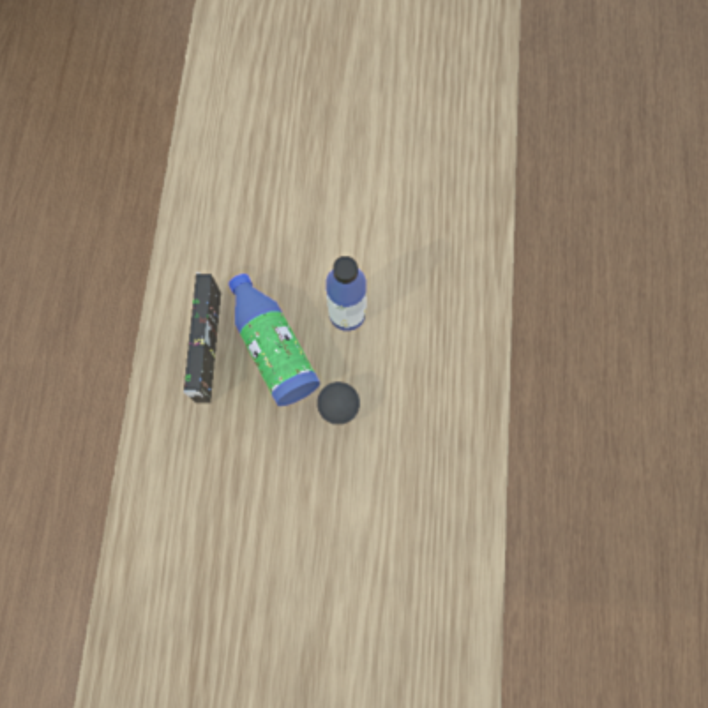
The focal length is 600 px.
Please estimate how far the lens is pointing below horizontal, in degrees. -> 71 deg
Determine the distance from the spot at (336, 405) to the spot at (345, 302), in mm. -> 127mm
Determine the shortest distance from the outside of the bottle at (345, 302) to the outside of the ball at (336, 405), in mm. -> 82mm
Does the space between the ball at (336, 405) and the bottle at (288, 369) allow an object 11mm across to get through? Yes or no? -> No
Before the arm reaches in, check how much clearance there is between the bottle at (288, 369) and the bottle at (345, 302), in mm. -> 56mm
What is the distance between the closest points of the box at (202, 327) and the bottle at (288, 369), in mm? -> 17mm
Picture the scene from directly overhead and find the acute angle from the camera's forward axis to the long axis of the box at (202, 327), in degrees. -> 3 deg
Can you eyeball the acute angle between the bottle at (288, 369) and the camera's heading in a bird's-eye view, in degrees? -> 27 deg
